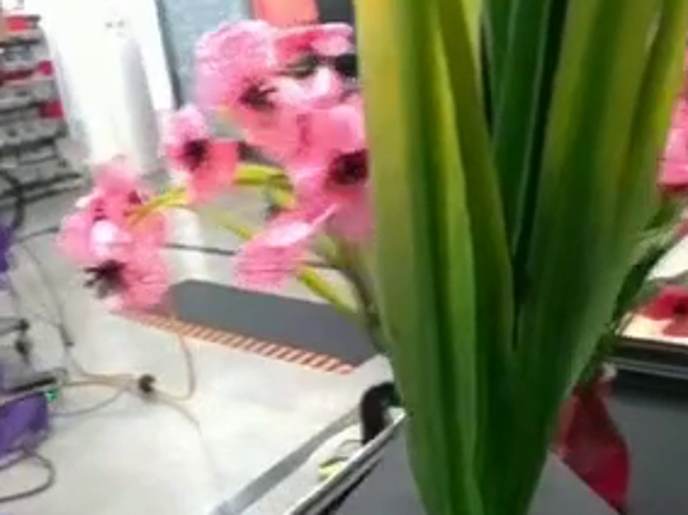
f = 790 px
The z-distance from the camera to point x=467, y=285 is 72 mm.
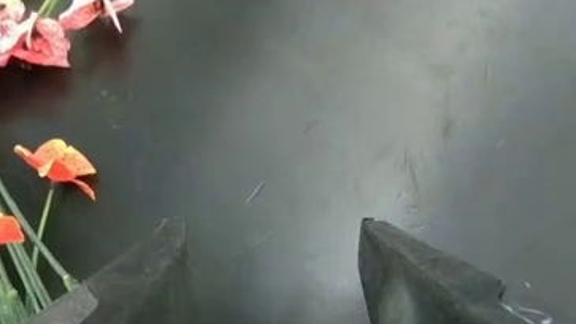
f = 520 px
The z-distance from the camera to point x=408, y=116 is 243 mm.
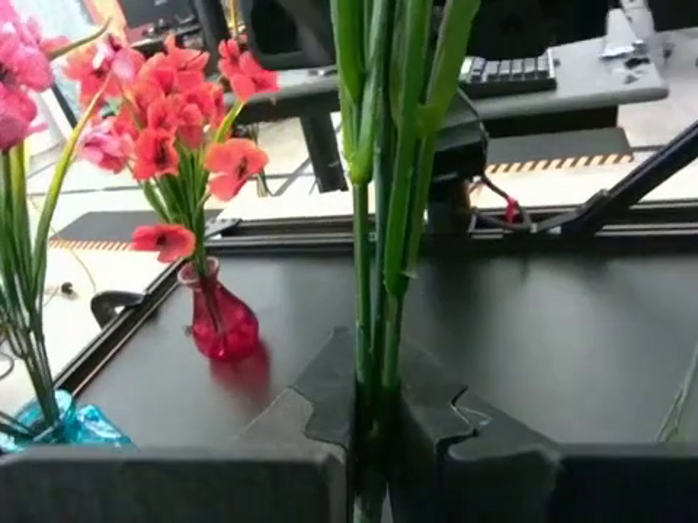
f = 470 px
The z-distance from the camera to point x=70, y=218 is 3437 mm.
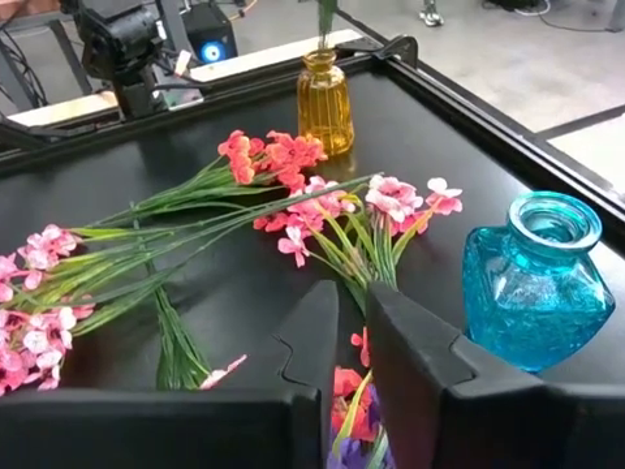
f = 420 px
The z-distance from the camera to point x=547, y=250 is 215 mm.
